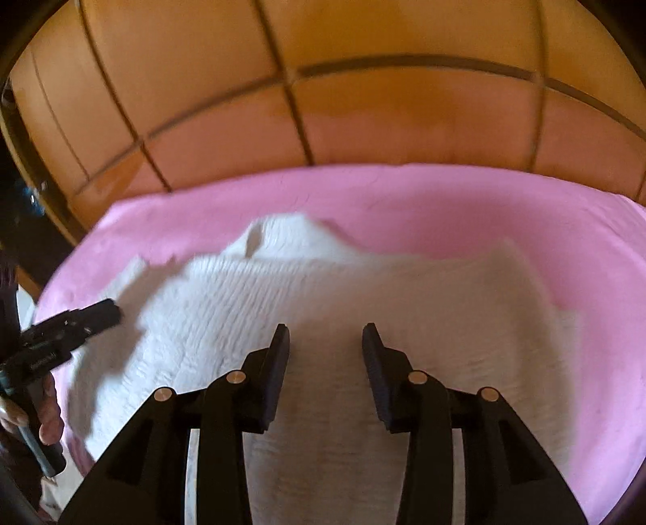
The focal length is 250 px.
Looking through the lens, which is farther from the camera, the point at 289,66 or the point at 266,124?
the point at 266,124

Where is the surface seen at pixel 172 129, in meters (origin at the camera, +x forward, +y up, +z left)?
(0.386, 0.296, 0.312)

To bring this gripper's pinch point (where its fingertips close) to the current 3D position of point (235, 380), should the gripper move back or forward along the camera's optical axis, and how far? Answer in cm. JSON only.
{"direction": "back", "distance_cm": 4.9}

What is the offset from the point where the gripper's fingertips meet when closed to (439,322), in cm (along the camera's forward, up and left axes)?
(3.0, 0.0, -8.3)

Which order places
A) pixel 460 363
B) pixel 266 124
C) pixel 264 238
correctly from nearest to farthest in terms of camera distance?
pixel 460 363, pixel 264 238, pixel 266 124

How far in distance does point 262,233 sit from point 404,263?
13.9 centimetres

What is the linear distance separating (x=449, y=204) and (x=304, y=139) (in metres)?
0.260

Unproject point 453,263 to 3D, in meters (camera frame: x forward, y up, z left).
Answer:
(0.186, 0.006, -0.109)

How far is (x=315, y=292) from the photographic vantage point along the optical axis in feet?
0.630

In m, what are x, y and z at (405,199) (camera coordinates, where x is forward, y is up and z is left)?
(0.285, 0.088, -0.103)

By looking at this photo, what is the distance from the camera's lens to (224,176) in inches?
18.63

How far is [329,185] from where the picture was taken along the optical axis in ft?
1.106

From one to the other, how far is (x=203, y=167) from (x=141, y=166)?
215 millimetres

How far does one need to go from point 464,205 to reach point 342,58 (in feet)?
0.852

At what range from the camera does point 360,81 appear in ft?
0.900

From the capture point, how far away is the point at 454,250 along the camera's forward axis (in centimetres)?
22.1

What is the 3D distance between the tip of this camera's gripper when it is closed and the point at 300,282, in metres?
0.079

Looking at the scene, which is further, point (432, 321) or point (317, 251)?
point (317, 251)

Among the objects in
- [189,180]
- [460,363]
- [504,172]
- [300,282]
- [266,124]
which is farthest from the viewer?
[189,180]

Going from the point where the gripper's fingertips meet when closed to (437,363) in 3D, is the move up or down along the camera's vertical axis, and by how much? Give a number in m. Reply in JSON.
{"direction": "down", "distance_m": 0.024}

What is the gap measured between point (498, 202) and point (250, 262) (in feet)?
0.988

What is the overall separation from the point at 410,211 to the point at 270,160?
0.946 ft

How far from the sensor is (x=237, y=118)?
35.9 centimetres

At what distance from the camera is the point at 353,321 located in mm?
172

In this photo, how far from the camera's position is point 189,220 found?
1.233 feet

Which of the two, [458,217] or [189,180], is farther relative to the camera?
[189,180]

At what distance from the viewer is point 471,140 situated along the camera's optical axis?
295 mm
